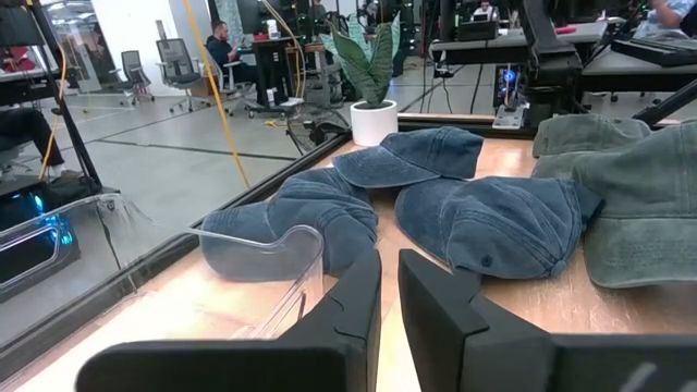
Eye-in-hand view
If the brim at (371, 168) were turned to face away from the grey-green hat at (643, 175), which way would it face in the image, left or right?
Left.

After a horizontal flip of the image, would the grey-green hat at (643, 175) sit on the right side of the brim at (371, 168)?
No.

